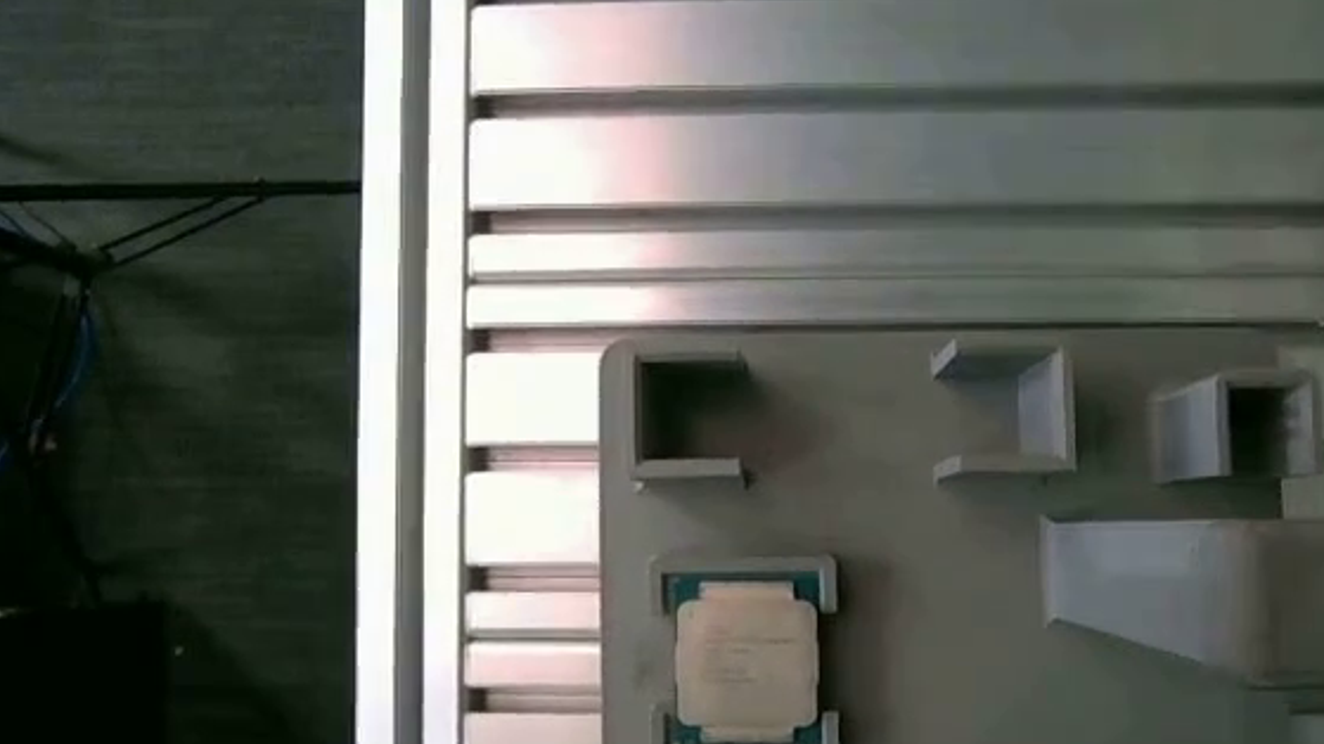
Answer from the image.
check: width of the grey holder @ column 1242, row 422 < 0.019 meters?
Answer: no
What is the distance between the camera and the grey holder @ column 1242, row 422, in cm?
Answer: Its depth is about 29 centimeters.
